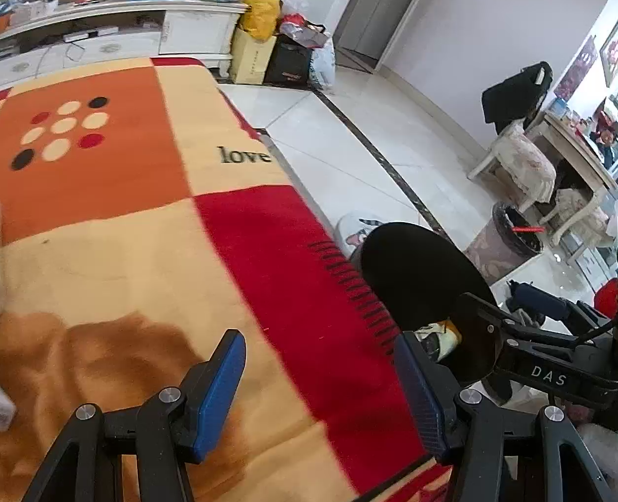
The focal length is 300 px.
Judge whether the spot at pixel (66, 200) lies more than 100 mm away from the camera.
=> Yes
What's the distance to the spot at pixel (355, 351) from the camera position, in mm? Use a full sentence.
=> The camera is separated from the spot at pixel (355, 351) by 198 mm.
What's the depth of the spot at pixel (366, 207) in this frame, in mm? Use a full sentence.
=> The spot at pixel (366, 207) is at a depth of 1193 mm.
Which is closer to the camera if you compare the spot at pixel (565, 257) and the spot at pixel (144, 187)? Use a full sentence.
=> When the spot at pixel (565, 257) and the spot at pixel (144, 187) are compared by distance to the camera, the closer is the spot at pixel (144, 187).
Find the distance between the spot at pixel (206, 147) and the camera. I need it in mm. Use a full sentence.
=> Measured from the camera, the spot at pixel (206, 147) is 283 mm away.
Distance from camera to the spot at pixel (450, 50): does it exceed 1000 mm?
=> Yes
